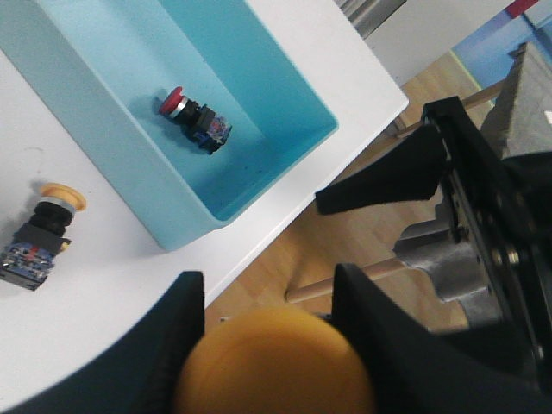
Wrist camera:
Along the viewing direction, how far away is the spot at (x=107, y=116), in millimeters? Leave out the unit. 343
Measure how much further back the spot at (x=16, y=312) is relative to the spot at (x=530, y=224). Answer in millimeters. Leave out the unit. 133
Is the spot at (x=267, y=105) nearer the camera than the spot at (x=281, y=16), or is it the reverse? spot at (x=267, y=105)
